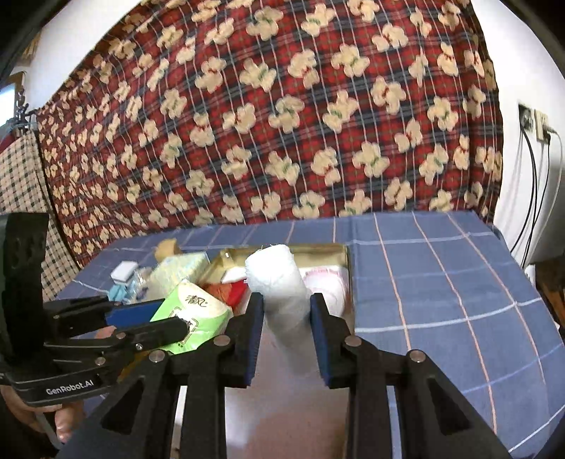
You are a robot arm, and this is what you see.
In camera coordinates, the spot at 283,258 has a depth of 124 mm.
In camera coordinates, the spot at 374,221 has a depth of 425 mm.
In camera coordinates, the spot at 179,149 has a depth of 425 mm.
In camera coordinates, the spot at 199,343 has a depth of 135 mm.
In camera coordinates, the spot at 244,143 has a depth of 413 mm.
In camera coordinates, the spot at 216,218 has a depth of 538 mm.
